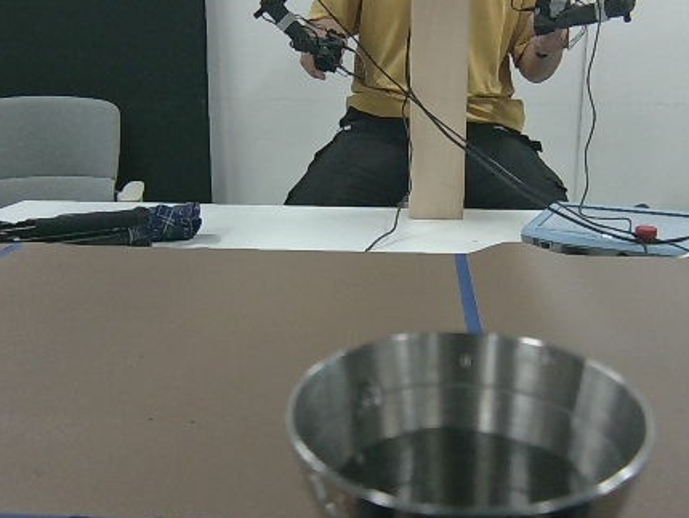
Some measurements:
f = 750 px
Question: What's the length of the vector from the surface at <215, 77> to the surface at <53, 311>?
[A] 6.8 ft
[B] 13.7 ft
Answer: A

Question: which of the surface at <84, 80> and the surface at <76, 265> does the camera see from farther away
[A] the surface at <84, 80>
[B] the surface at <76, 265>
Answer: A

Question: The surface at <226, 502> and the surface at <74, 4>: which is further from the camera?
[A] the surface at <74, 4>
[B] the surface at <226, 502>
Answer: A

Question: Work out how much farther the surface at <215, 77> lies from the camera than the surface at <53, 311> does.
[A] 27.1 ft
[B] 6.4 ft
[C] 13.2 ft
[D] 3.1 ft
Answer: B

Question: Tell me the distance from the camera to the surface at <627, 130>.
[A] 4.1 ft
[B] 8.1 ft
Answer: B

